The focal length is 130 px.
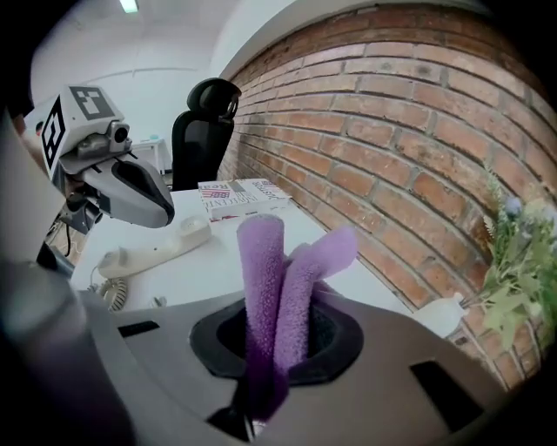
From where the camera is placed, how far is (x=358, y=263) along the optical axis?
28.2 cm

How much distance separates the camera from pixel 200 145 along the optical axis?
474 mm

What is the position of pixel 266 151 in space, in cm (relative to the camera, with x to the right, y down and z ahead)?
(-6.3, -32.1, 54.7)

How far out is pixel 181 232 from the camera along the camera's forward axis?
0.190m

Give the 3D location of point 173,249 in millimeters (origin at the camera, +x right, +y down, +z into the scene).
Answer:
(-179, 46, 181)

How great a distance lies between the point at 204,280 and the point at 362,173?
370mm

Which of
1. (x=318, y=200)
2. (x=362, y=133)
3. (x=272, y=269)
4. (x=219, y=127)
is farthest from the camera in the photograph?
(x=219, y=127)

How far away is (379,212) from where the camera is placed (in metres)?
0.243

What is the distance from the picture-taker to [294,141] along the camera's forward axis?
40.5 cm

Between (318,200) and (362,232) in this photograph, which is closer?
(362,232)

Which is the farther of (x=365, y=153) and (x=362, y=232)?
(x=362, y=232)

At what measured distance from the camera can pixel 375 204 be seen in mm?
246

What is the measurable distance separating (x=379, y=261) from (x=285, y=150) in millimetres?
454

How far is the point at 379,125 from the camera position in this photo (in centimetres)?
19.9

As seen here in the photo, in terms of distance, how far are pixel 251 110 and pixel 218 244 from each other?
0.774 m

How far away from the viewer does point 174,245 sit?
182mm

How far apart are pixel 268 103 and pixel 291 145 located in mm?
299

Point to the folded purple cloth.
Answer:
(262, 287)
